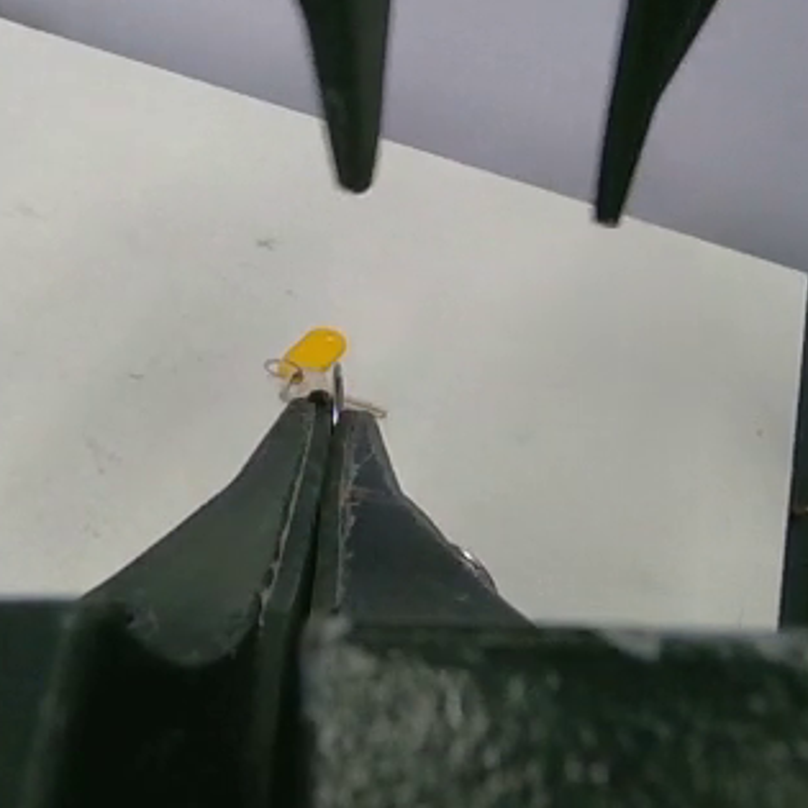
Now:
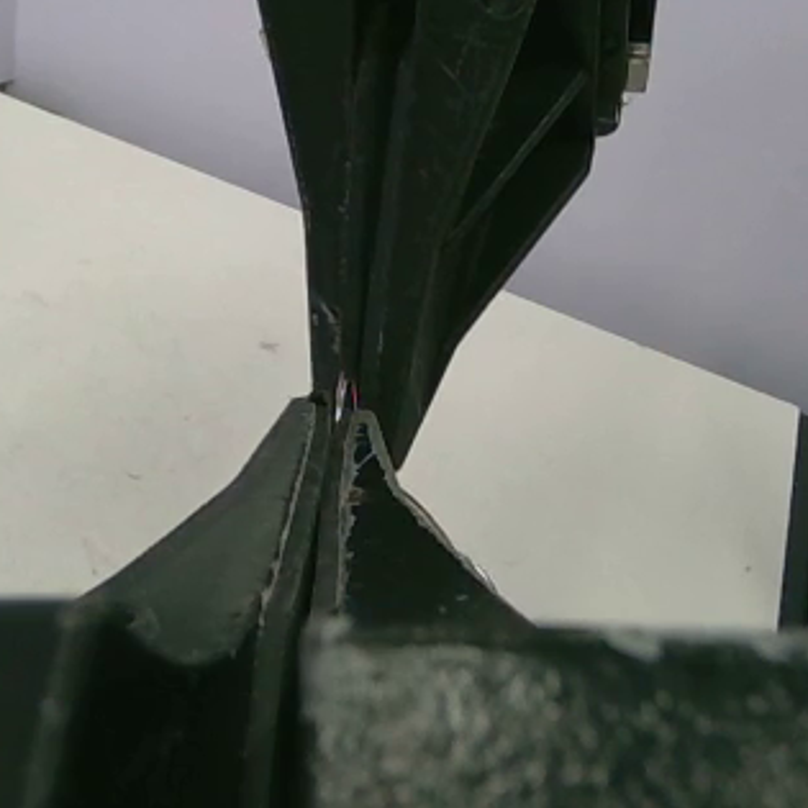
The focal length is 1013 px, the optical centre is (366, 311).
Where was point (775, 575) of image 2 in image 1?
[788, 438]
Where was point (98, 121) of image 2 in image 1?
[81, 35]
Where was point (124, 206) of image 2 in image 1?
[112, 116]
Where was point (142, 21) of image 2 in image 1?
out of view
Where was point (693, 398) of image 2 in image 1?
[701, 272]
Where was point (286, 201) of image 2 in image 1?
[277, 103]
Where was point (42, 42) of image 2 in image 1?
out of view
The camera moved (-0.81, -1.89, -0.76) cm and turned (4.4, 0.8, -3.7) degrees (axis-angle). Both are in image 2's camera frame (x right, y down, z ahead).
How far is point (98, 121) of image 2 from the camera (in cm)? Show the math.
Same point in image 1: (81, 35)
Lens distortion: small
With the camera's turn undone = (81, 35) rotated by (-4.4, -0.8, 3.7) degrees = (87, 98)
Disparity in y = 98 - 121 = -23 px
Pixels from centre = 98 - 311 = -213 px
Depth = (focal length × move down - pixels from centre × move ahead) / disparity = (1013 × (-1.89) - (-213) × (-0.76)) / (-23) = (-1914.57 - 161.88) / (-23) = -2076.45 / (-23) = 90.3 cm
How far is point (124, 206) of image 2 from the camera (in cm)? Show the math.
Same point in image 1: (112, 116)
Lens distortion: small
With the camera's turn undone = (112, 116) rotated by (-4.4, -0.8, 3.7) degrees = (111, 179)
Disparity in y = 179 - 206 = -27 px
Pixels from centre = 179 - 311 = -132 px
Depth = (focal length × move down - pixels from centre × move ahead) / disparity = (1013 × (-1.89) - (-132) × (-0.76)) / (-27) = (-1914.57 - 100.32) / (-27) = -2014.89 / (-27) = 74.6 cm
